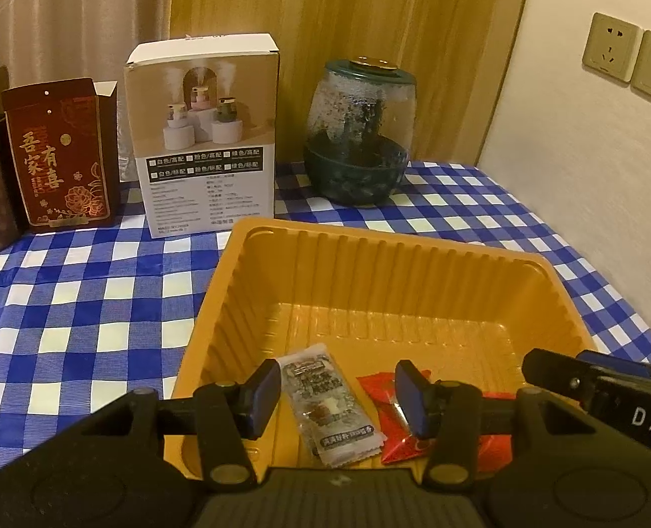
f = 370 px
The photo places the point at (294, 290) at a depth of thirty-one centimetres.
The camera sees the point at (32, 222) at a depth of thirty-two centimetres.
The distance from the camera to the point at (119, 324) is twenty-seven centimetres.
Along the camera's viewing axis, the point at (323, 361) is twenty-four centimetres out.
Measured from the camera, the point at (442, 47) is forty-six centimetres away.
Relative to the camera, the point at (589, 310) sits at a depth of thirty-five centimetres.
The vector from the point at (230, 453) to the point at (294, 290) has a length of twenty-four centimetres.
